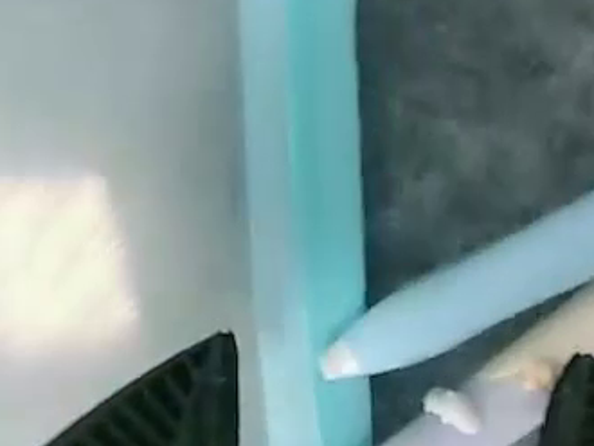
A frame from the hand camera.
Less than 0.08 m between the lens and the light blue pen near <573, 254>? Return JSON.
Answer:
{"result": false}
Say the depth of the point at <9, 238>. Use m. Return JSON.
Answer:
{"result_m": 0.140}
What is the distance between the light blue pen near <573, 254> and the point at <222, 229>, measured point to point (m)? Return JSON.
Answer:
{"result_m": 0.057}
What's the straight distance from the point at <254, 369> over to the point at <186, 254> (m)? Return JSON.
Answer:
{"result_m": 0.025}
